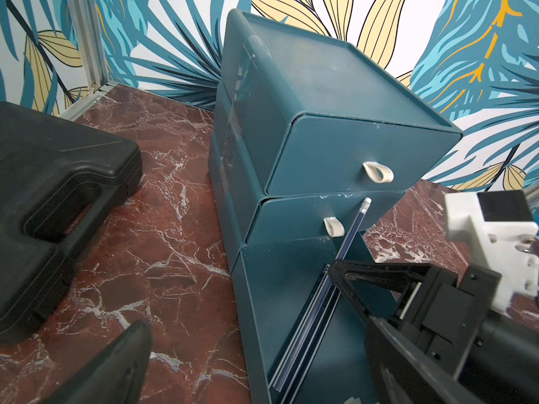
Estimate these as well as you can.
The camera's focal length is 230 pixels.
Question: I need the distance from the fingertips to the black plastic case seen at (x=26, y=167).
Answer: 30.3 centimeters

